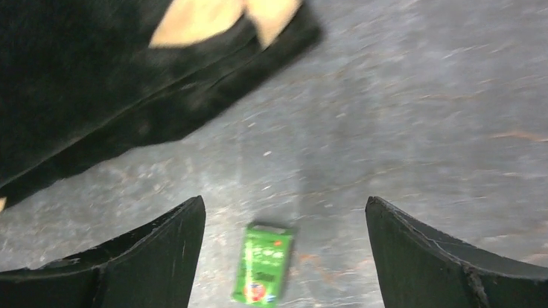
Q: How long would the green box be if I held it up to a ruler in centimeters? Round it.
A: 6
Q: Let's figure out how wide the green box is. I need it in centimeters. Round it.
A: 4
Q: Compute the depth of the green box in camera coordinates. I need it in centimeters. Round it.
A: 24
